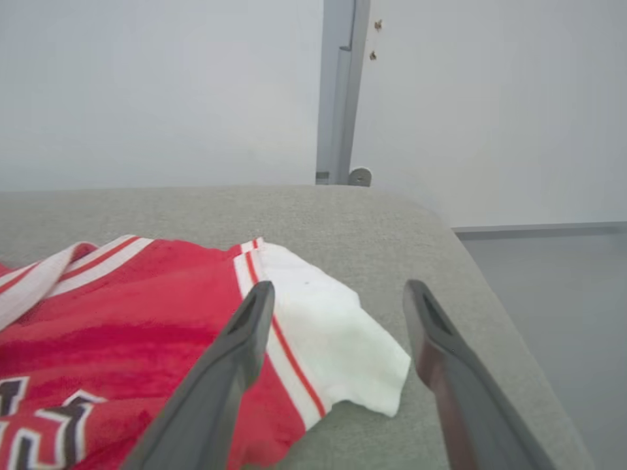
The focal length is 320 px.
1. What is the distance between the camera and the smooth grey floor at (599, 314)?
It's 65.6 cm away.
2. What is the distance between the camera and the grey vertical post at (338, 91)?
It's 47.2 cm away.
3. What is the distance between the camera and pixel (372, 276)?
It's 25.3 cm away.
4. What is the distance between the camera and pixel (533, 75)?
It's 48.6 cm away.
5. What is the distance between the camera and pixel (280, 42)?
It's 37.3 cm away.
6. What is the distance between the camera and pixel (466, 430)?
It's 6.0 cm away.
